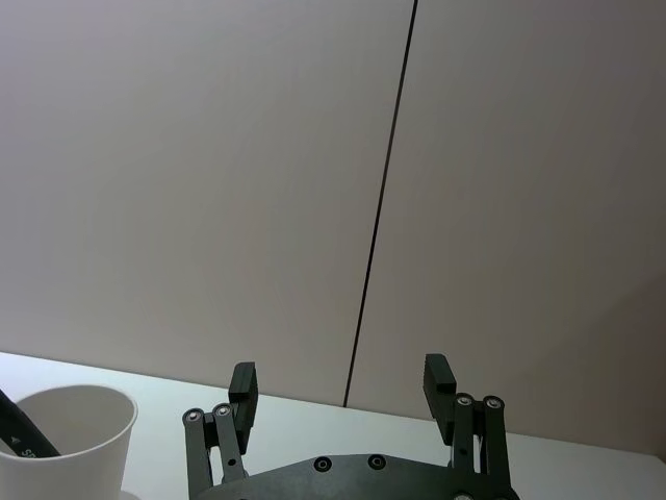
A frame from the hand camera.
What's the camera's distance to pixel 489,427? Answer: Around 13.2 centimeters.
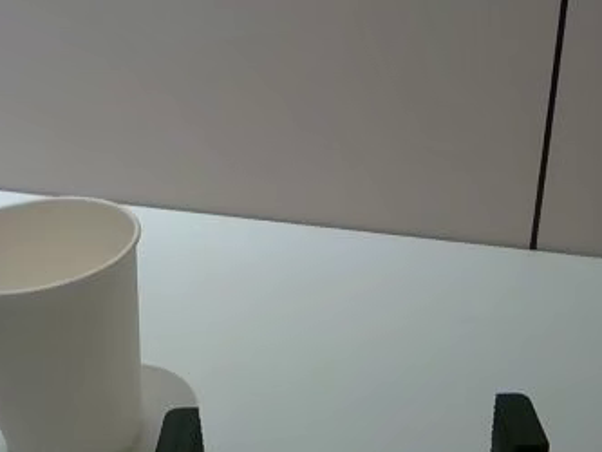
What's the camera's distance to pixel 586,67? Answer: Around 44.2 centimeters.
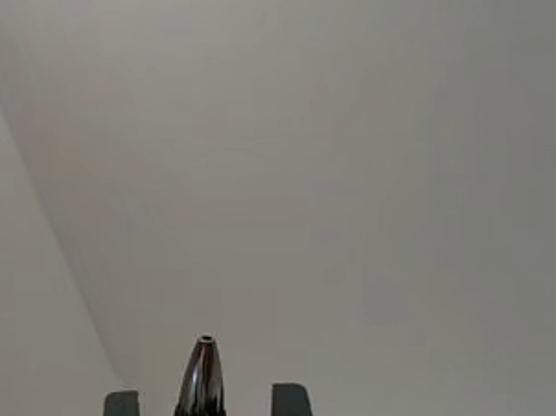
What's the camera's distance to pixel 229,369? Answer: Around 74.3 centimeters.
